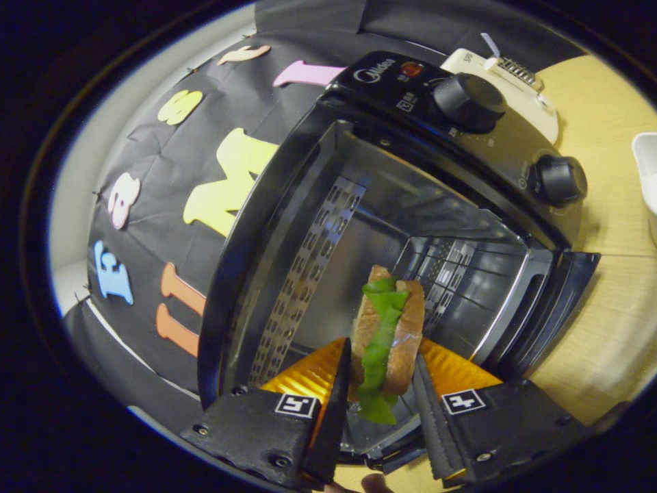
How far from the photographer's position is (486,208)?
0.090 meters

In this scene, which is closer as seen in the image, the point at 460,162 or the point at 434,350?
the point at 460,162

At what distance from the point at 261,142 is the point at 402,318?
2.009ft

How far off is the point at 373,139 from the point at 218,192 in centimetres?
58.6

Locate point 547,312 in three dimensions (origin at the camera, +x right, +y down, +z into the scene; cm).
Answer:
(12.9, 4.6, 7.5)

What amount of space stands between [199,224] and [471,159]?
0.658m

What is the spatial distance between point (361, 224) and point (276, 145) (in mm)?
403

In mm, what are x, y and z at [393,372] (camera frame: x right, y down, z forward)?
(31, 74, 92)

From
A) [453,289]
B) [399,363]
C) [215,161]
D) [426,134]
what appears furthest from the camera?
[215,161]

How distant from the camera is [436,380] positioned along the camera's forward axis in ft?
0.234

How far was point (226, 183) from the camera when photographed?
1.797 ft

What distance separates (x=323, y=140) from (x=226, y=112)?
73.8cm

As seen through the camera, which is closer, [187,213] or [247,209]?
[247,209]

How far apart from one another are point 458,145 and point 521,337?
13.4 centimetres

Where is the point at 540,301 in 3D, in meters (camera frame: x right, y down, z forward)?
(0.127, 0.039, 0.082)

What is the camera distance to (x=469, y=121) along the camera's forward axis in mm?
63

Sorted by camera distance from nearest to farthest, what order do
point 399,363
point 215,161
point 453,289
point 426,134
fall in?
1. point 426,134
2. point 399,363
3. point 453,289
4. point 215,161

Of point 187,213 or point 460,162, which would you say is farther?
point 187,213

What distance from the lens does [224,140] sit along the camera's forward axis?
1.794 ft

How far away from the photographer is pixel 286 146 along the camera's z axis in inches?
3.07

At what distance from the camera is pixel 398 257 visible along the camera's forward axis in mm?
304

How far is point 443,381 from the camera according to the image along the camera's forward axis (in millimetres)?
69

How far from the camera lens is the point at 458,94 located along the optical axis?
5.6cm
